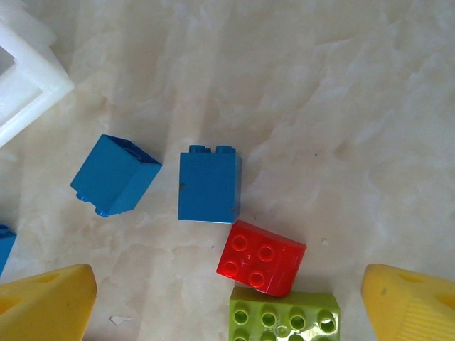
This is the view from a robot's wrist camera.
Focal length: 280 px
Query: The gripper is over the blue block near (x=117, y=172) and must go to the small red lego near (x=259, y=258). Which way across the image should it move, left or right?
Result: Right
Query: If the image's left-right axis were reversed, which side of the blue lego near (x=7, y=236) would the blue block near (x=117, y=172) be on: right or left?
Result: Left
Query: Passing an item from the spot of the blue lego near (x=7, y=236) to the spot of the small red lego near (x=259, y=258), which image direction does it move: left or right?
Result: Right
